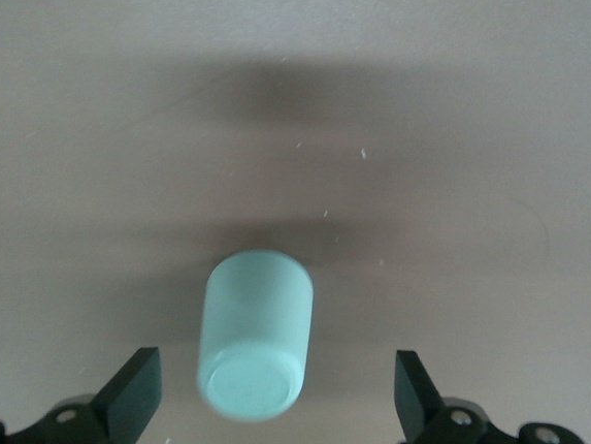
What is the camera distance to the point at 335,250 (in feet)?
0.885

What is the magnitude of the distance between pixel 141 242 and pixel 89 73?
10.5 cm

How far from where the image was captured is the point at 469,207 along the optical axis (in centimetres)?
25.8

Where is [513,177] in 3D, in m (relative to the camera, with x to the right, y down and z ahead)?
(0.140, -0.029, 0.250)

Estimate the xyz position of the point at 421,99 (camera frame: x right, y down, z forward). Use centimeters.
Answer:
(7.4, -7.1, 22.9)

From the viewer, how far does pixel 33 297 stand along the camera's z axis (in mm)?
280

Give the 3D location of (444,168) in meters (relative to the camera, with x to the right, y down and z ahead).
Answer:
(0.093, -0.033, 0.247)

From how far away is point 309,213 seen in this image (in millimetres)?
258

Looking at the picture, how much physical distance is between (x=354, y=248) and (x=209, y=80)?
139mm

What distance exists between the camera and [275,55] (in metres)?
0.218

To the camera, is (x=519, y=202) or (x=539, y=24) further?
(x=519, y=202)

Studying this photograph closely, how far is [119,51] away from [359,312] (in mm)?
226

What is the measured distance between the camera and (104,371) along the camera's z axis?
30.9cm

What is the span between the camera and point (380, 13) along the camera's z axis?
0.210 m

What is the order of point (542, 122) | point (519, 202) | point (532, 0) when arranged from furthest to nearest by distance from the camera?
point (519, 202), point (542, 122), point (532, 0)

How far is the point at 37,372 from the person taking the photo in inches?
12.13

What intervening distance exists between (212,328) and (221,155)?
100mm

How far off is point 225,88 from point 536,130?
189mm

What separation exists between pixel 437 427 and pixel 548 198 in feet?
0.704

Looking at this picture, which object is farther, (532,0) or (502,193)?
(502,193)

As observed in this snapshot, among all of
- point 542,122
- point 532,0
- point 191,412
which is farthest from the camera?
point 191,412

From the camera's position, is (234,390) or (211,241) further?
(211,241)

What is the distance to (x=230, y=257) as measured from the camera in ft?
0.885
